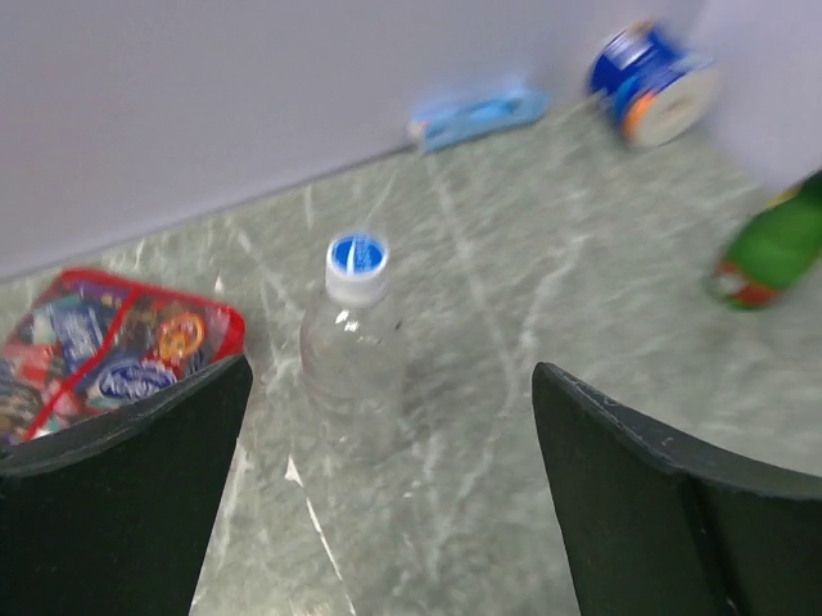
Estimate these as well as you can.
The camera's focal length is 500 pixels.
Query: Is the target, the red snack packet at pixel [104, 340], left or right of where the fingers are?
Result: left
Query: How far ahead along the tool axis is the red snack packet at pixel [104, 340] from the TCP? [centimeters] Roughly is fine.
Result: 14 centimeters
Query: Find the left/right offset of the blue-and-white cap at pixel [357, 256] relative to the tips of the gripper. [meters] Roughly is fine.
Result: 0.02 meters to the left
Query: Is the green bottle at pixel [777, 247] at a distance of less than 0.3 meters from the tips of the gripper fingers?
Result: no
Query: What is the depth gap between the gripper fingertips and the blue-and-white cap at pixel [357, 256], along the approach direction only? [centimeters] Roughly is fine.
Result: 9 centimeters
